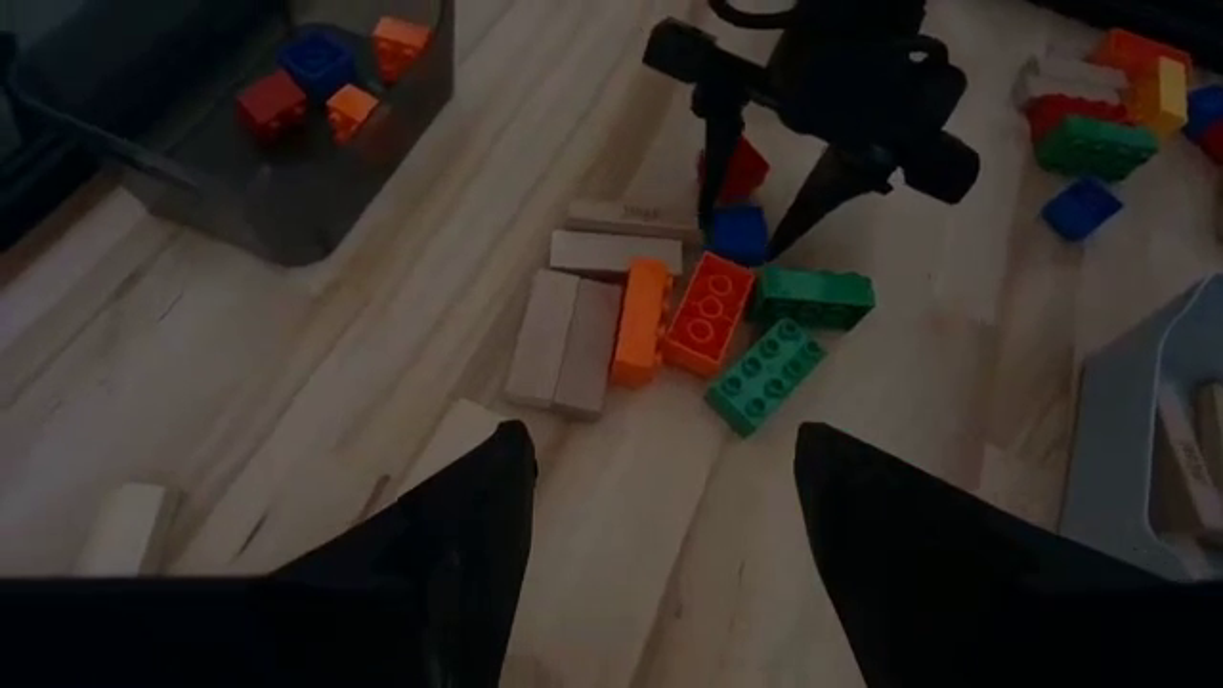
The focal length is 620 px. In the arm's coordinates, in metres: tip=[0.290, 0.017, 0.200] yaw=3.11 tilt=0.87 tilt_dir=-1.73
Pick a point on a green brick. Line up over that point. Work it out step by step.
Green brick: at (750, 390)
Where the gripper would land: (574, 606)
Offset right in the image: about 0.086 m
Offset up in the image: about 0.104 m
Image right, in the arm's axes = (cos(yaw), sin(yaw)) = (cos(3.11), sin(3.11)) = (-1.000, 0.032)
Image up, in the arm's axes = (-sin(yaw), cos(yaw)) = (-0.032, -1.000)
Move = offset right * image right + offset up * image up = 0.086 * (-1.000, 0.032) + 0.104 * (-0.032, -1.000) = (-0.089, -0.101) m
Target = tip + move = (0.290, 0.017) + (-0.089, -0.101) = (0.201, -0.084) m
Length of the move = sqrt((-0.089)^2 + (-0.101)^2) = 0.135 m
Lined up before the move (within 0.02 m)? 0.135 >= 0.02, so no
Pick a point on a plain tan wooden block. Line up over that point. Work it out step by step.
Plain tan wooden block: at (597, 312)
Where the gripper would land: (574, 606)
Offset right in the image: about 0.005 m
Offset up in the image: about 0.146 m
Image right, in the arm's axes = (cos(yaw), sin(yaw)) = (cos(3.11), sin(3.11)) = (-1.000, 0.032)
Image up, in the arm's axes = (-sin(yaw), cos(yaw)) = (-0.032, -1.000)
Move = offset right * image right + offset up * image up = 0.005 * (-1.000, 0.032) + 0.146 * (-0.032, -1.000) = (-0.010, -0.146) m
Target = tip + move = (0.290, 0.017) + (-0.010, -0.146) = (0.280, -0.129) m
Length of the move = sqrt((-0.010)^2 + (-0.146)^2) = 0.146 m
Lined up before the move (within 0.02 m)? 0.146 >= 0.02, so no
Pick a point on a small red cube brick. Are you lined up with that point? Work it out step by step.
Small red cube brick: at (270, 98)
Where the gripper would land: (574, 606)
Offset right in the image: about -0.186 m
Offset up in the image: about 0.257 m
Image right, in the arm's axes = (cos(yaw), sin(yaw)) = (cos(3.11), sin(3.11)) = (-1.000, 0.032)
Image up, in the arm's axes = (-sin(yaw), cos(yaw)) = (-0.032, -1.000)
Move = offset right * image right + offset up * image up = -0.186 * (-1.000, 0.032) + 0.257 * (-0.032, -1.000) = (0.178, -0.263) m
Target = tip + move = (0.290, 0.017) + (0.178, -0.263) = (0.468, -0.246) m
Length of the move = sqrt(0.178^2 + (-0.263)^2) = 0.318 m
Lined up (within 0.02 m)? 0.318 >= 0.02, so no
